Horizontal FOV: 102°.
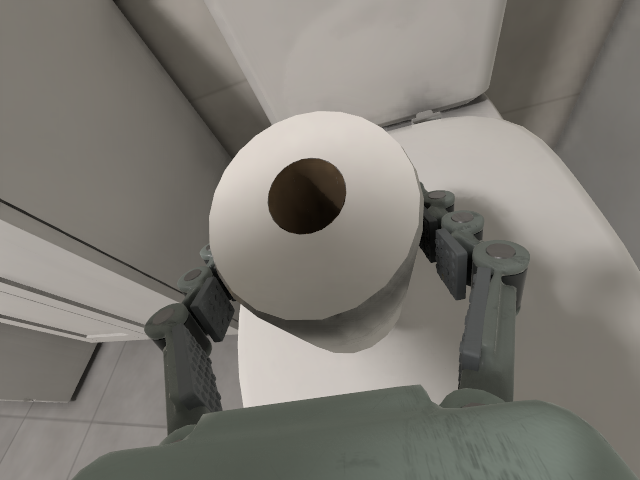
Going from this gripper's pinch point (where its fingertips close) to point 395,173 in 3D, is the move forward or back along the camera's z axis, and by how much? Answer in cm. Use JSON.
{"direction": "back", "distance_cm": 4.7}

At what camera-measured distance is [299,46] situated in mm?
356

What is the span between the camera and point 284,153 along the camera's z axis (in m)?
0.122

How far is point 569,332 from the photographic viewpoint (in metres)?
0.191

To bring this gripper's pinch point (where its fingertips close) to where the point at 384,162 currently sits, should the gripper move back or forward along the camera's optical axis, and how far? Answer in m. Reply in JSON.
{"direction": "back", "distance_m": 0.043}

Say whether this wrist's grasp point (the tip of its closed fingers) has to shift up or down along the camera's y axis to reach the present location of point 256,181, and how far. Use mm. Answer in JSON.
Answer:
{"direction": "up", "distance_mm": 19}

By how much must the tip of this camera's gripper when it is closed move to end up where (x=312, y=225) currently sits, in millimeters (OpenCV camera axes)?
(-7, -2, 12)

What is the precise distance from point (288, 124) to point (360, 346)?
0.410 feet

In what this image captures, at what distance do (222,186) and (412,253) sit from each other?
3.48 inches

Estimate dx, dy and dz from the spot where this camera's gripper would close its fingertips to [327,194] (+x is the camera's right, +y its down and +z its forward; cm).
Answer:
(0.2, -1.7, -1.1)

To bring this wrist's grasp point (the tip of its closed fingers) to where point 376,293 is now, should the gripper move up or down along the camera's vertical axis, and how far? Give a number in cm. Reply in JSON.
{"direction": "down", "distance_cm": 2.4}

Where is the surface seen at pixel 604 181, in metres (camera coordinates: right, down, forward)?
(0.589, -0.121, 0.538)

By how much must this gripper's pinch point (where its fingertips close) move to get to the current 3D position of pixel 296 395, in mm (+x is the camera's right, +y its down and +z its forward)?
(-23, 144, 79)

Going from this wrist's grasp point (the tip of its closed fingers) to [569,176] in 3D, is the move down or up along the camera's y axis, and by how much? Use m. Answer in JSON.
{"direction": "up", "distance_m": 0.057}

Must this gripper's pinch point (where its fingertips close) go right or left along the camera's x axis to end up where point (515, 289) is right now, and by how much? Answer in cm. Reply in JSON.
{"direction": "right", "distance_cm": 5.6}

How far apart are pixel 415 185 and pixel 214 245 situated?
0.082 meters

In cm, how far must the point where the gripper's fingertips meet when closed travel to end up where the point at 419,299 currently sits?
13.9

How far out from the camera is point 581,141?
0.583 m

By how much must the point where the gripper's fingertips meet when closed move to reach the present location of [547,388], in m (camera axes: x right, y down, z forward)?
(0.154, 0.109, 0.029)

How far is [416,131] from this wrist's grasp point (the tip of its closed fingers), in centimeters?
28.9
